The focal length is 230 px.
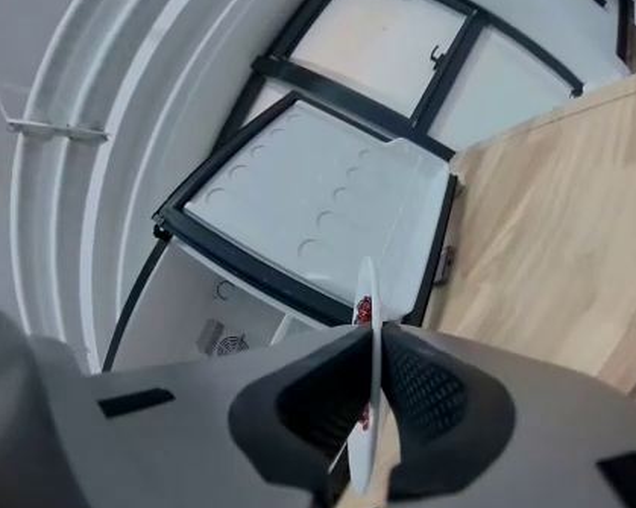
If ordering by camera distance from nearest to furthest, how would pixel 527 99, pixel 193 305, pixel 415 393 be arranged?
pixel 415 393 < pixel 193 305 < pixel 527 99

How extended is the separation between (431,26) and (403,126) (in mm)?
645

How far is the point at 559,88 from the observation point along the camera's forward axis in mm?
616

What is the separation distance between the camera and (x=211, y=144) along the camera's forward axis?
1113mm

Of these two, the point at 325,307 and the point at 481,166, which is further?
the point at 481,166

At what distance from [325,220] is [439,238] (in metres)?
0.20

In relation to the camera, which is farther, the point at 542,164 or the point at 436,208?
the point at 436,208

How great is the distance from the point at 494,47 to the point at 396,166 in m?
1.19

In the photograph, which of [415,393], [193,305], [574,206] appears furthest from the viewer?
[193,305]

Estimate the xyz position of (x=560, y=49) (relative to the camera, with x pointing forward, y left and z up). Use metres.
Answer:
(0.448, -1.205, 1.046)

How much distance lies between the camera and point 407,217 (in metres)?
0.39

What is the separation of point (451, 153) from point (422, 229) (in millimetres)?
739

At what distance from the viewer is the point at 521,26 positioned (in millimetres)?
510

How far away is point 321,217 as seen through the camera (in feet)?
1.27

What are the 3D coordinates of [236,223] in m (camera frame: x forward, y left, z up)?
(0.366, 0.129, 0.045)

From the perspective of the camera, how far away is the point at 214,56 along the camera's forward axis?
0.75 meters

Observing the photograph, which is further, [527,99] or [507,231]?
[527,99]

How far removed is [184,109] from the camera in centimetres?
83.2

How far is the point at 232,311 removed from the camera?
584 millimetres

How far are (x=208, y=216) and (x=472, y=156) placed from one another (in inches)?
23.90

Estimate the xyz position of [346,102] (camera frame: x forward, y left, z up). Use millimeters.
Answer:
(903, -102, 688)

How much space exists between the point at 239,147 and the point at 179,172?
83.5 cm

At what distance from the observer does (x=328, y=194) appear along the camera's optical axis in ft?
1.32
